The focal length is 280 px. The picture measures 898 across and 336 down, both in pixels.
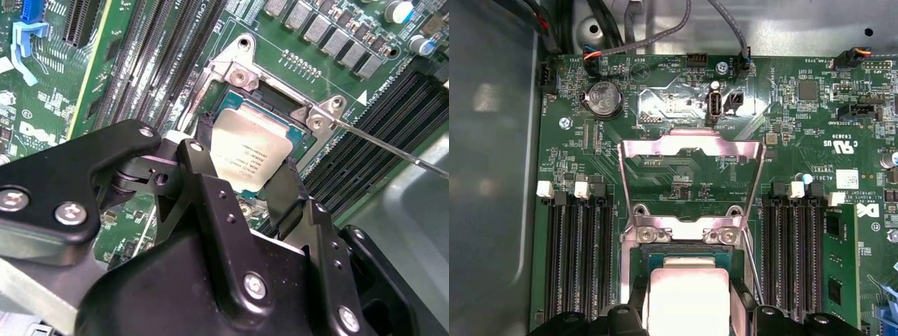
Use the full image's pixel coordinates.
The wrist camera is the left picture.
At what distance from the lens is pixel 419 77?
132 mm

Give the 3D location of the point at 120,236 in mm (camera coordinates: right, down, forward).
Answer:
(-75, 51, 200)

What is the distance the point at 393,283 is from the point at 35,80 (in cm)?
16.5

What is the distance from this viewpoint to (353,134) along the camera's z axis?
0.15 m

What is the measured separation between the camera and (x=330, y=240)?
0.320 feet

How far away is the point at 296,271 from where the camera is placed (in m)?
0.08

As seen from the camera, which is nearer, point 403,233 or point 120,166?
point 120,166

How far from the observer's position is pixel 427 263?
0.439 ft

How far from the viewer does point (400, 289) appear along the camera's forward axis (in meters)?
0.09

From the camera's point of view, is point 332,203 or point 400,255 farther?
point 332,203

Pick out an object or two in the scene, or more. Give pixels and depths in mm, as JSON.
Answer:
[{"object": "thin locking lever", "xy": [383, 143], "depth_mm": 114}, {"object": "cpu", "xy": [251, 150], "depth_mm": 146}]

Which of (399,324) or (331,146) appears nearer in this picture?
(399,324)

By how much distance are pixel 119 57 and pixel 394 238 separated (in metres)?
0.17

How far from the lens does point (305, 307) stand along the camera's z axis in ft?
0.24

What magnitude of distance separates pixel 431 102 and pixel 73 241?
0.538ft

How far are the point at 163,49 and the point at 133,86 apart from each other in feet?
0.08

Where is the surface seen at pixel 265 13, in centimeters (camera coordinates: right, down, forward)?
(1.8, -6.6, 12.0)

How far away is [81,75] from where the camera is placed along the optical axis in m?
0.14
